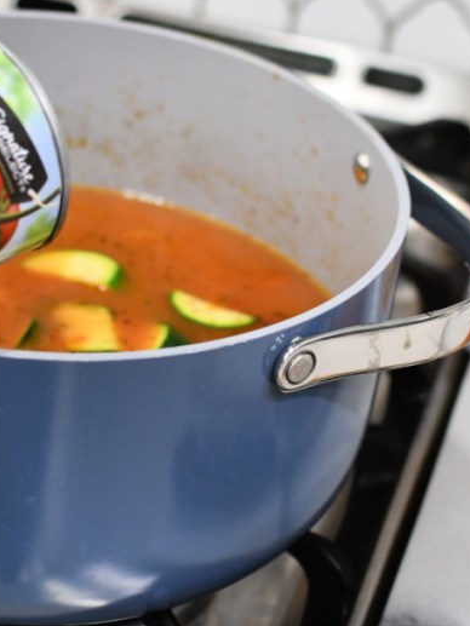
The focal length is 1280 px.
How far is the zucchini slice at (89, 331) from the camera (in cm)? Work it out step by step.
Edges: (50, 325), (115, 325)
Physical span ≈ 3.7 cm
Span in pixels = 115 − 50 = 65 px
Distance from the camera = focal length × physical span / span in pixels = 1280 × 3.7 / 65 = 72.9 cm
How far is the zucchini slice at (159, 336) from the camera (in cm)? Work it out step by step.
Edges: (138, 339), (186, 339)
Physical span ≈ 2.8 cm
Span in pixels = 186 − 138 = 48 px
Distance from the camera = focal length × physical span / span in pixels = 1280 × 2.8 / 48 = 74.7 cm
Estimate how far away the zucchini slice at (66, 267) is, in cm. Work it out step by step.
Edges: (29, 256), (122, 279)
Physical span ≈ 5.9 cm
Span in pixels = √((122 − 29)² + (279 − 256)²) = 96 px
Distance from the camera = focal length × physical span / span in pixels = 1280 × 5.9 / 96 = 78.7 cm
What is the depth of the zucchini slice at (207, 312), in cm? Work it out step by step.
Edges: (169, 296), (252, 324)
Physical span ≈ 5.3 cm
Span in pixels = √((252 − 169)² + (324 − 296)²) = 88 px
Distance from the camera = focal length × physical span / span in pixels = 1280 × 5.3 / 88 = 77.1 cm
